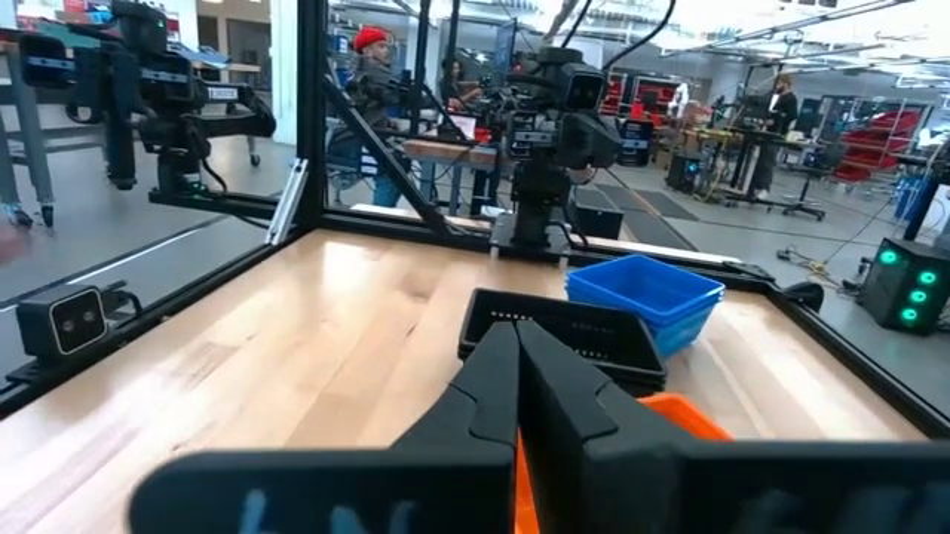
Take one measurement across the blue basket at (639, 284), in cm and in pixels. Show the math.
Actual size ≈ 12.6 cm
Opposite edges: (587, 268), (701, 309)
Size in the image = √((701 − 587)² + (309 − 268)²) = 121 px
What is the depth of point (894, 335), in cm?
284.8
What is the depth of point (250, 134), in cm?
100.0
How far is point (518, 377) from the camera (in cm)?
7.8
